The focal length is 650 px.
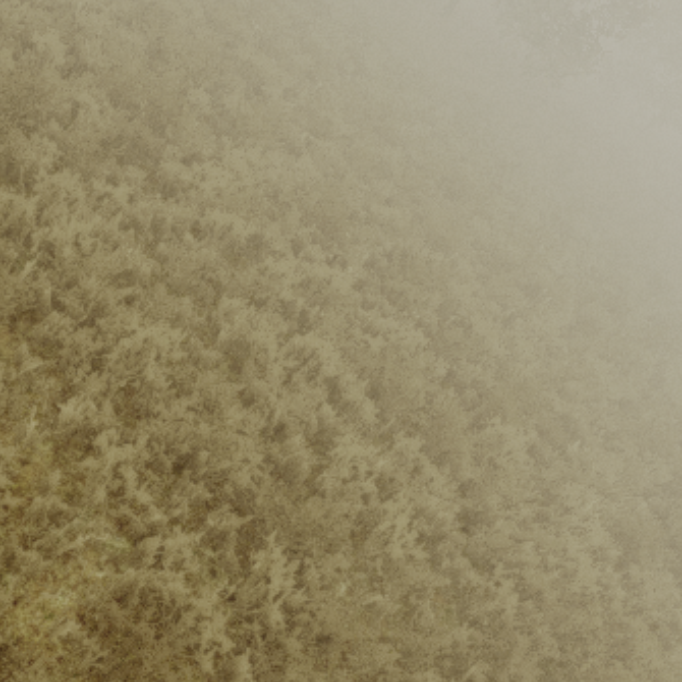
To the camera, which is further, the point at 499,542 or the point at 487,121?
the point at 487,121

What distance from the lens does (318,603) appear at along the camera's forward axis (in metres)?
4.61

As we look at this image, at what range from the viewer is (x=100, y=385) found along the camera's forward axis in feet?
15.1

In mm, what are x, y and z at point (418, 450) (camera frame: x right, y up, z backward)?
(770, -1156, -7299)

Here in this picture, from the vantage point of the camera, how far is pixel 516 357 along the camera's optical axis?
382 inches

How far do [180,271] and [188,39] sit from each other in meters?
4.99

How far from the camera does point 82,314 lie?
5112 millimetres

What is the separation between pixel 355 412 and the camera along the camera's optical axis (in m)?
6.77

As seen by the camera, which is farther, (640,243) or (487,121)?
(487,121)

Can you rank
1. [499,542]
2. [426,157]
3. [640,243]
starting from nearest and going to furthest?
1. [499,542]
2. [426,157]
3. [640,243]

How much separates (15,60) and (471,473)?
22.6 ft

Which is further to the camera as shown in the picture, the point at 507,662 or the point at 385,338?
the point at 385,338

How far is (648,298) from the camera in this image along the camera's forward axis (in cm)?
1503

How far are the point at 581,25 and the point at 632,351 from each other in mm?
14452

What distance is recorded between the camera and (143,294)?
18.6ft

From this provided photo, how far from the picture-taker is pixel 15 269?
189 inches

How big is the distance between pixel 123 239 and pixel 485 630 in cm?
466

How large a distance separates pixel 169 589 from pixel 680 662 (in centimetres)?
570

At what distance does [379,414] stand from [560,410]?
126 inches

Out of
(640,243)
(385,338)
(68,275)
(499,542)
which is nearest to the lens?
(68,275)

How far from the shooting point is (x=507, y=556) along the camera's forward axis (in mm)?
6624

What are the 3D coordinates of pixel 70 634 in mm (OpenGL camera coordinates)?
(-1614, -1735, -3753)

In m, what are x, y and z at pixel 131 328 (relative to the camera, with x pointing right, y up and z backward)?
(-1.69, 0.10, -5.01)
